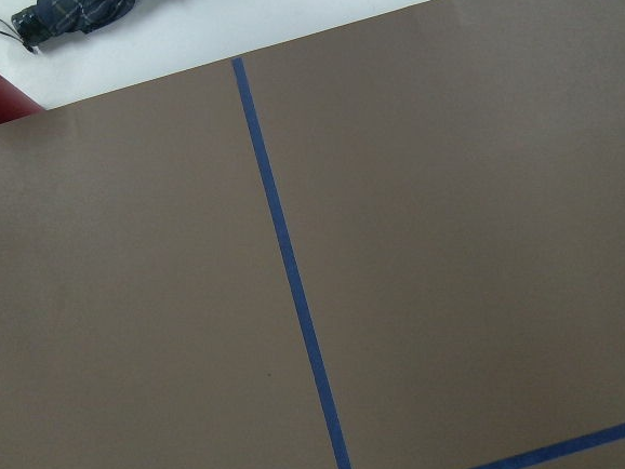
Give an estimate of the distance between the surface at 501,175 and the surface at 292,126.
0.188 m

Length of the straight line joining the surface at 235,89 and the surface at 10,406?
0.333 m

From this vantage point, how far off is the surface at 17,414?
0.418 m

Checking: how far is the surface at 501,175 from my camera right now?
0.429 m

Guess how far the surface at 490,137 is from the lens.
0.437 m

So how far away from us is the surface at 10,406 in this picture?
0.420 m

